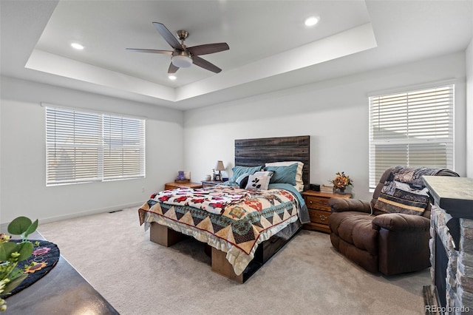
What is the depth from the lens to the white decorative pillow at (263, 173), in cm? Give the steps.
Edges: (254, 172), (273, 174)
Actual size across the line of sight ≈ 31.4 cm
Apparent size = √((273 - 254)² + (174 - 172)²) = 19 px
Focal length ≈ 210 px
Depth = focal length × actual size / apparent size = 210 × 31.4 / 19 = 347.1 cm
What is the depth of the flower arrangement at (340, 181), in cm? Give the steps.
Edges: (330, 181), (352, 181)
Actual size across the line of sight ≈ 35.7 cm
Apparent size = 352 - 330 = 22 px
Depth = focal length × actual size / apparent size = 210 × 35.7 / 22 = 340.8 cm
